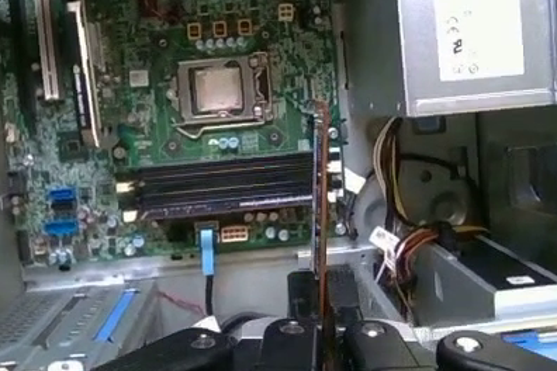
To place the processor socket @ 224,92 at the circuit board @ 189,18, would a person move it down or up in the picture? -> up
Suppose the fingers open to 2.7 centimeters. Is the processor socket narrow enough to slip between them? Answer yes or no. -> no
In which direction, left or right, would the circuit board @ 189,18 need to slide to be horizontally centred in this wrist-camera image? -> right
